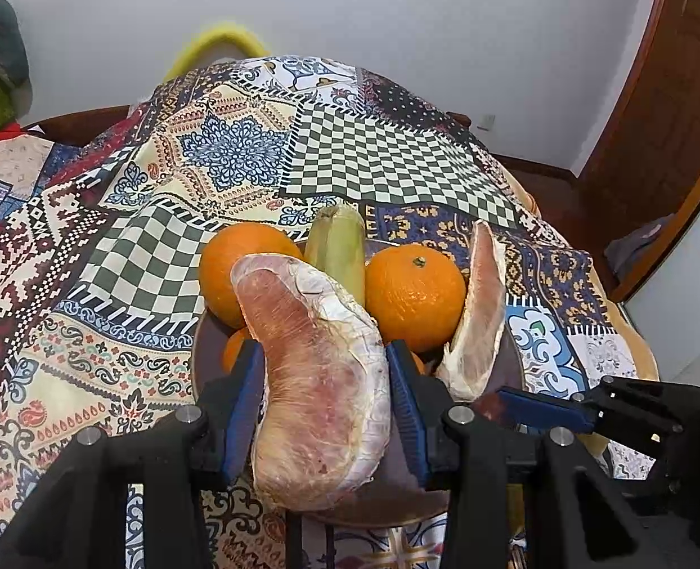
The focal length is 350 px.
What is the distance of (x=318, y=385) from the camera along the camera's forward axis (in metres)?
0.110

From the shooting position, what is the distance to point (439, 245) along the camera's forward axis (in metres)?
0.296

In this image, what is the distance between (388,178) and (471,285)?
0.683ft

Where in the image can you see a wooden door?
(675, 112)

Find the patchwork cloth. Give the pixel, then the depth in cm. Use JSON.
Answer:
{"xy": [225, 163], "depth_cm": 32.4}

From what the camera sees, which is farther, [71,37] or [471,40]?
[471,40]

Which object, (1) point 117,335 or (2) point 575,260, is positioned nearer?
(1) point 117,335

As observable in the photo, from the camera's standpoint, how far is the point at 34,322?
5.84 inches

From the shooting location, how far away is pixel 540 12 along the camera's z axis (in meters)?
1.033

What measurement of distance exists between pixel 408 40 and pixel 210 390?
1481 mm

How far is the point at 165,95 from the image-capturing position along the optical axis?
0.428 meters

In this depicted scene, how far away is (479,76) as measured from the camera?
4.301 feet

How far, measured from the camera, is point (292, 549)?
12.5 cm

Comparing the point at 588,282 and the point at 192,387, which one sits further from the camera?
the point at 588,282

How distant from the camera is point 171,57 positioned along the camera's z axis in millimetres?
966

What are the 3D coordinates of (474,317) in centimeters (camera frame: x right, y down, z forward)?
(6.9, 1.9, 18.1)

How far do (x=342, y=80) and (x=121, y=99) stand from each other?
1.145m

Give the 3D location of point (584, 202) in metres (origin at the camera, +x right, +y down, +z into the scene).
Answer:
(1.495, -0.484, 1.773)

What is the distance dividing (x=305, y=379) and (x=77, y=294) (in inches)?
6.15
